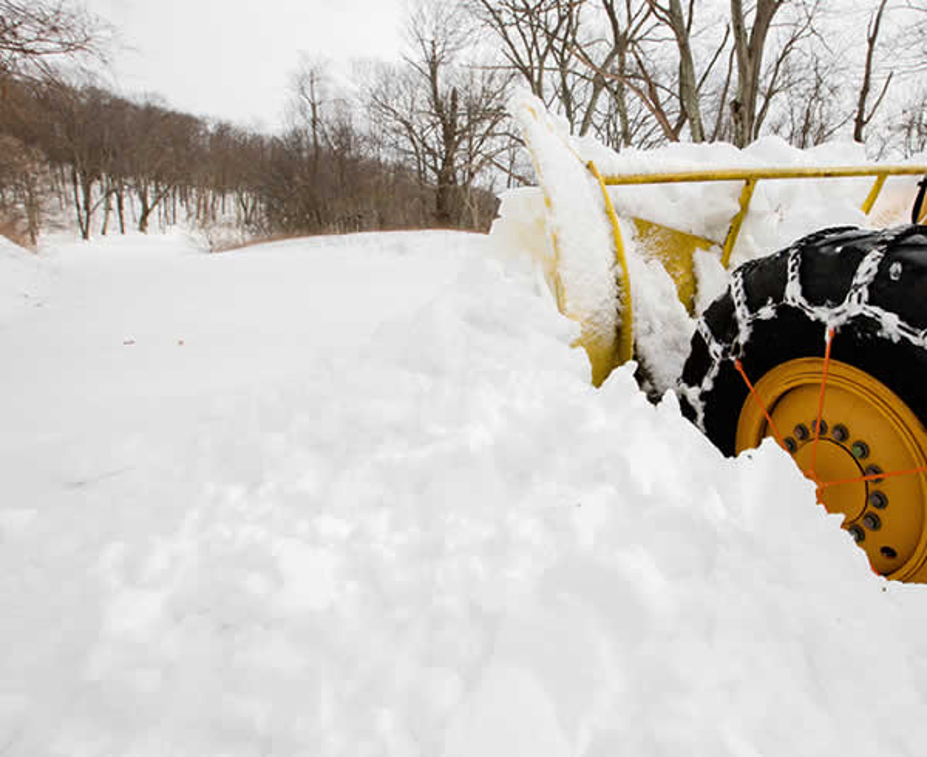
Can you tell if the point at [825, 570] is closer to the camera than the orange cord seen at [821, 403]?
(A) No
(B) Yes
(B)
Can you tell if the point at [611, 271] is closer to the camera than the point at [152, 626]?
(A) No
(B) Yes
(A)
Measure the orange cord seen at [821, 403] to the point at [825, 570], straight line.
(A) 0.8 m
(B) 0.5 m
(B)
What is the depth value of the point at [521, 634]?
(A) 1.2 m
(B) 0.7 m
(A)
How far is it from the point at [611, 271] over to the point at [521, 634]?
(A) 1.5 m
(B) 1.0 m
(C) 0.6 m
(A)
